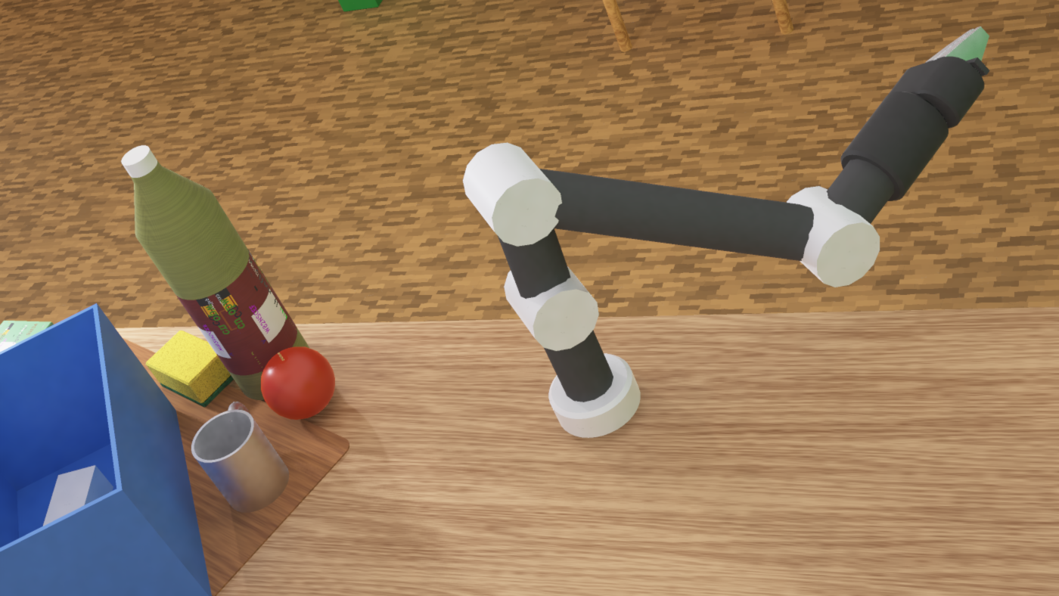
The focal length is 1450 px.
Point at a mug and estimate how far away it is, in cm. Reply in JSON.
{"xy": [245, 467], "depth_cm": 142.3}
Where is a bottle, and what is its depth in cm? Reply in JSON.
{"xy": [209, 270], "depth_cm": 146.5}
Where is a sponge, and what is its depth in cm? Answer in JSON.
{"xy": [190, 368], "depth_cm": 160.2}
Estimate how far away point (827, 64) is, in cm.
302.8
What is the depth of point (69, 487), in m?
1.523
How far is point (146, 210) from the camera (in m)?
1.430
